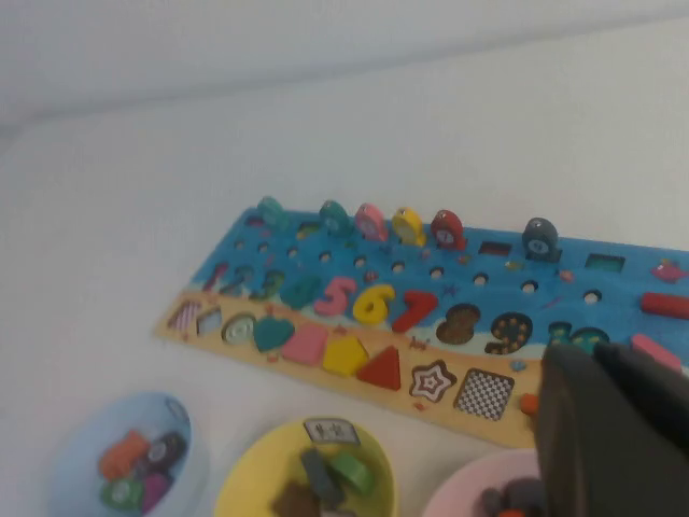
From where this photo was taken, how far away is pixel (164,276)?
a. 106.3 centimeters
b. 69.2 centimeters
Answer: b. 69.2 centimeters
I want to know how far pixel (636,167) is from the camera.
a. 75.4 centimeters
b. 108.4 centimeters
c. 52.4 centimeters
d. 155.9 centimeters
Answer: c. 52.4 centimeters
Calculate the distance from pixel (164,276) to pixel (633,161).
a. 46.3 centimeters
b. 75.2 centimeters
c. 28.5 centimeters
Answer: a. 46.3 centimeters
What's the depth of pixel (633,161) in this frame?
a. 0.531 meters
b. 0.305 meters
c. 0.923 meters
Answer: a. 0.531 meters
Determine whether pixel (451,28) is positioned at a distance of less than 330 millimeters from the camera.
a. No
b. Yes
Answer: a. No
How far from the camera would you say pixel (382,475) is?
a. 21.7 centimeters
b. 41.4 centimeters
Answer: b. 41.4 centimeters
